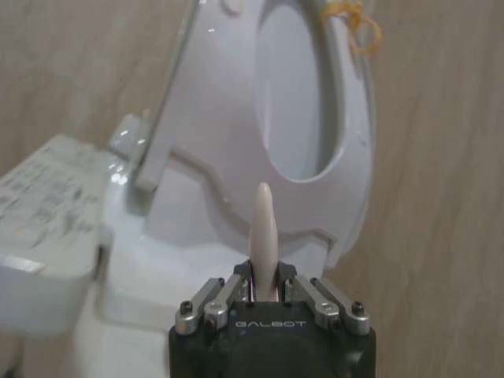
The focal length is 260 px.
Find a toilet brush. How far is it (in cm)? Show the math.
Pixel: (262, 235)
Edges: (250, 242), (278, 242)
Apparent span = 278 − 250 = 28 px
Actual span ≈ 2.0 cm
Depth = focal length × actual span ÷ apparent span = 260 × 2.0 ÷ 28 = 18.6 cm
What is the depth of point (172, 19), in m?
0.62
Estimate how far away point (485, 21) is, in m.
0.67
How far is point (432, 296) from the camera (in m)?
0.59
